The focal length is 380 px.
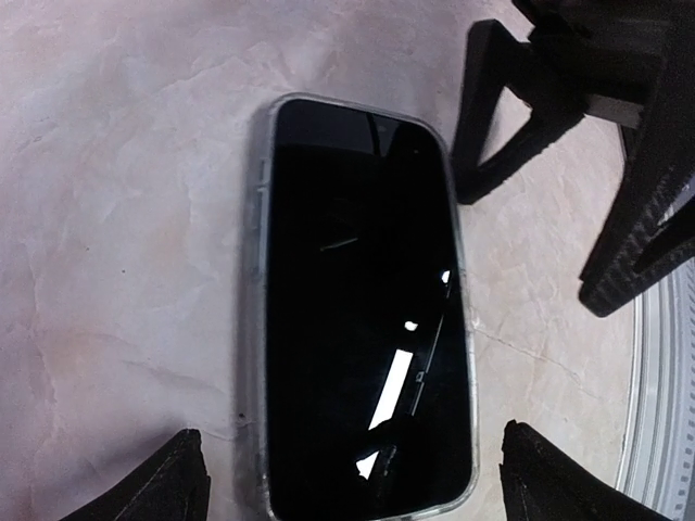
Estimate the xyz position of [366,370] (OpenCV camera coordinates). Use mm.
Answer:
(6, 35, 119)

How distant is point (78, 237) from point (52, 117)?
0.174 ft

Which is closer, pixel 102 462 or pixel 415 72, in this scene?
pixel 102 462

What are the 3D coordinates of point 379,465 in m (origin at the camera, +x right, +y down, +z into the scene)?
(0.010, 0.065, 0.110)

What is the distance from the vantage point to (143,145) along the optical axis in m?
0.118

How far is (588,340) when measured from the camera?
16.9cm

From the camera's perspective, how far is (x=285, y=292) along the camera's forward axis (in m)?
0.118

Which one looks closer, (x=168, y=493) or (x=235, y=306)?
(x=168, y=493)

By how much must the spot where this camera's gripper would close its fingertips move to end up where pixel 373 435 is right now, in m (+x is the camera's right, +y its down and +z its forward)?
(0.006, 0.005, 0.019)

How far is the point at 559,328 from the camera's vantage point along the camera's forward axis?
163mm

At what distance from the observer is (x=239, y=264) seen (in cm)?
11.9

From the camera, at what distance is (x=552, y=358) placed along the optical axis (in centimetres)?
15.6

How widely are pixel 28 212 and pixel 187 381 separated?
78 mm

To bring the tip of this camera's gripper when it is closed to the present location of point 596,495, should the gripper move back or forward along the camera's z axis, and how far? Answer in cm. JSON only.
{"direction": "back", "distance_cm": 4.0}

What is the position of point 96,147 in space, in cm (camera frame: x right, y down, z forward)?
(-8.9, -4.0, 11.1)

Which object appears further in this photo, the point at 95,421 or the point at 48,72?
the point at 48,72

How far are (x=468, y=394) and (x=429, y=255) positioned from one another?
0.176ft

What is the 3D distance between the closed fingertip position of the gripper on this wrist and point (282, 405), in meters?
0.026

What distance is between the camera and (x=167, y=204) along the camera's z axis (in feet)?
0.379

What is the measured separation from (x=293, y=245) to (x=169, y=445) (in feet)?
0.236

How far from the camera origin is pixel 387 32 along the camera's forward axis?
0.611ft

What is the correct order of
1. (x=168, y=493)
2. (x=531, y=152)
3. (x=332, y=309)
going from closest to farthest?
(x=168, y=493), (x=332, y=309), (x=531, y=152)

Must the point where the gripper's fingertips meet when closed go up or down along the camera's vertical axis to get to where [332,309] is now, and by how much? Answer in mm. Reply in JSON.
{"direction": "up", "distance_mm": 35}

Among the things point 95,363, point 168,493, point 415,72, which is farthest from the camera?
point 415,72

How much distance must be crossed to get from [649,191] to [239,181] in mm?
122

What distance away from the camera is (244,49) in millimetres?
147
